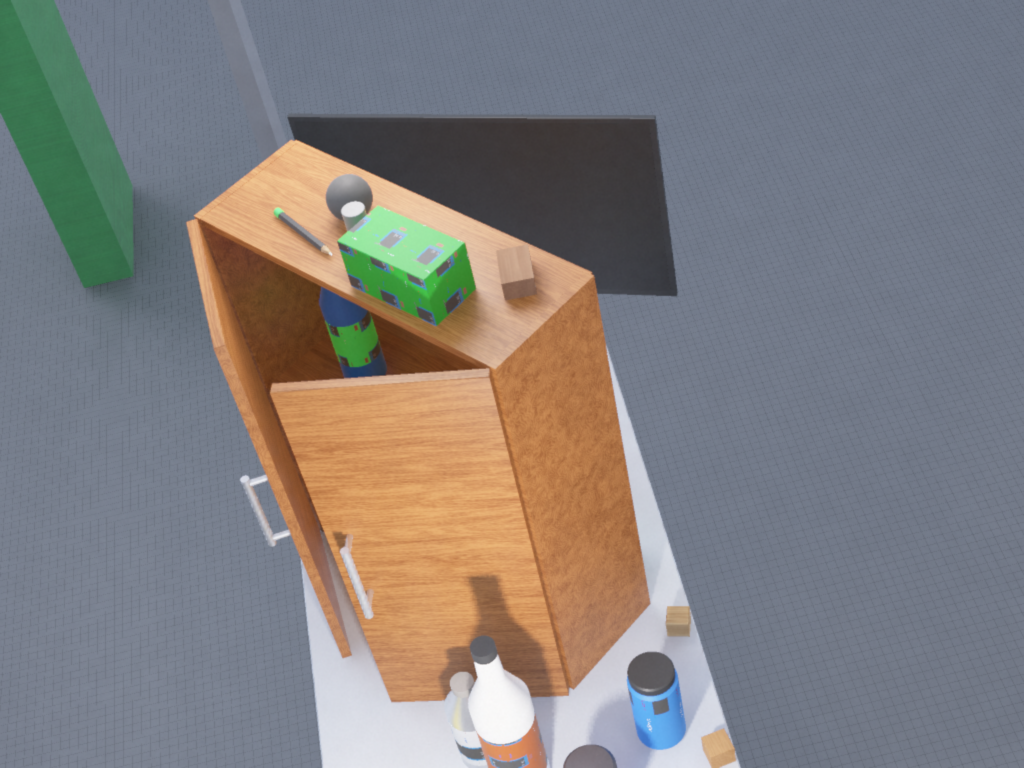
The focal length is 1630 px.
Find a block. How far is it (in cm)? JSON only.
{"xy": [678, 621], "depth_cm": 220.5}
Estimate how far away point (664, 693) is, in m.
2.021
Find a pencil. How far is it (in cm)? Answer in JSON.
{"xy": [301, 231], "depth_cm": 195.4}
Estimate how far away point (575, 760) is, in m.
1.978
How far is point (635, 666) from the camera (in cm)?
203.6
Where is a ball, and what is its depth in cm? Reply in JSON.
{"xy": [348, 193], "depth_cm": 192.6}
